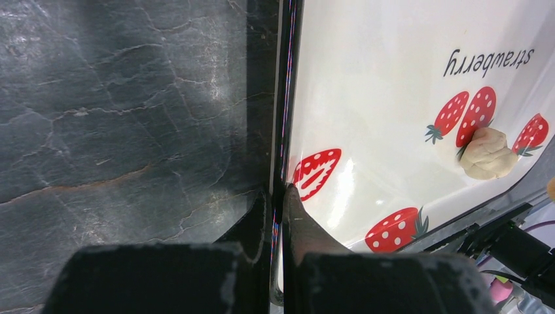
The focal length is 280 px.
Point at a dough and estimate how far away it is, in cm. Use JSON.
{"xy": [488, 159], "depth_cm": 23.8}
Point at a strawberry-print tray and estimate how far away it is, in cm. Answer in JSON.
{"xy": [425, 70], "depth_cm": 16.5}
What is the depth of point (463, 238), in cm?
40.2
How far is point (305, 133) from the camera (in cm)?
14.4
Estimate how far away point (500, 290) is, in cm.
72.5
